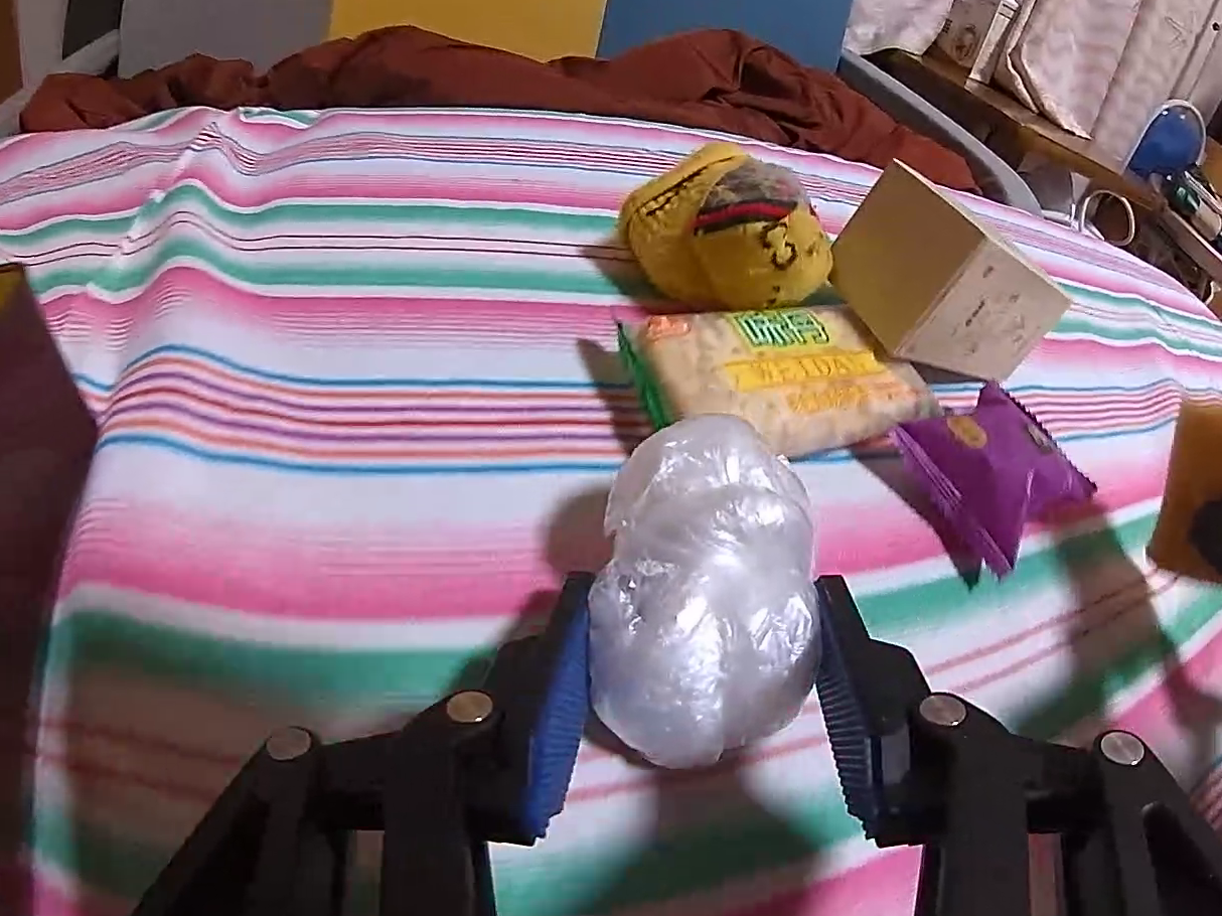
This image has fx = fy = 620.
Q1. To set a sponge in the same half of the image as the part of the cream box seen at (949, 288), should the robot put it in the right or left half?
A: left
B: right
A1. B

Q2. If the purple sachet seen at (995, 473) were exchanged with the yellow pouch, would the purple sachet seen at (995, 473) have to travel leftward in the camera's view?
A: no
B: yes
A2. B

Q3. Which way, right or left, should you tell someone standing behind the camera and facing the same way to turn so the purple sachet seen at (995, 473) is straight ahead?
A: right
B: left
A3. A

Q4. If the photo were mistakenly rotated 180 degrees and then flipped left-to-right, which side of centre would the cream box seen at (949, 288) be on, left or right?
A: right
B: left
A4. A

